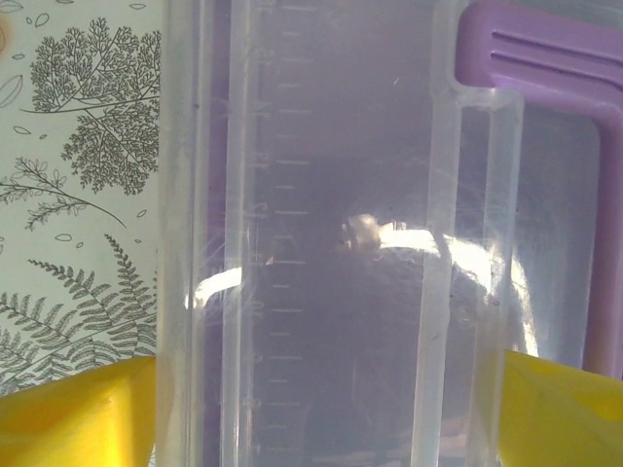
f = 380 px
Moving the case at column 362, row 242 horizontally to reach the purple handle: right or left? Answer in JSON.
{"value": "right"}
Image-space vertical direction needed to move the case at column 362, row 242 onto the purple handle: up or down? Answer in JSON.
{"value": "up"}
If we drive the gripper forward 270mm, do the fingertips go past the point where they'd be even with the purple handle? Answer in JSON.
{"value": true}
